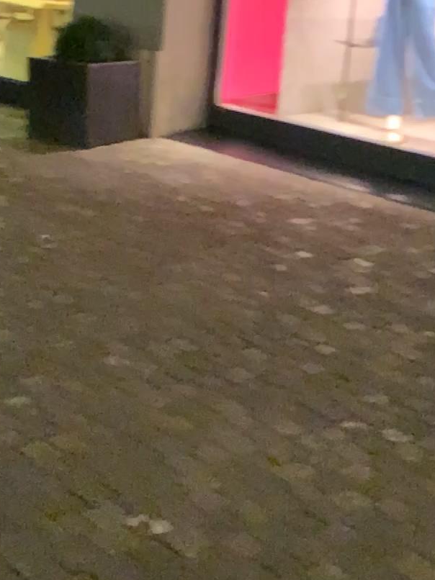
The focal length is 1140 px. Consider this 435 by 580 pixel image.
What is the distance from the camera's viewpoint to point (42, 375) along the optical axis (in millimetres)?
3593

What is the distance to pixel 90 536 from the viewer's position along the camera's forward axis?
2.73m

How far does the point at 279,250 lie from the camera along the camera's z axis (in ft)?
16.3

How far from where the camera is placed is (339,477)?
120 inches

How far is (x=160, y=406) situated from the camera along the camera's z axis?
341cm

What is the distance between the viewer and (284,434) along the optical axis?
129 inches
